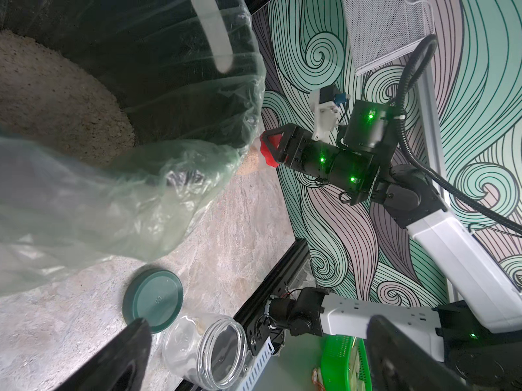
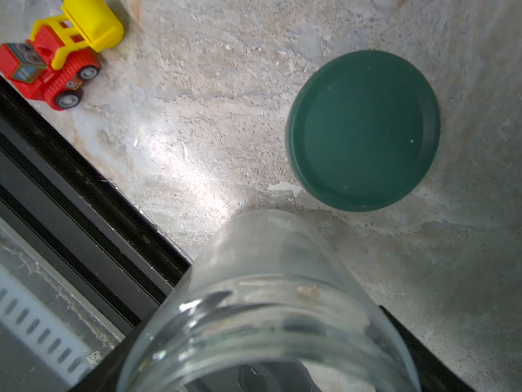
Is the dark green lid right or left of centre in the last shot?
Right
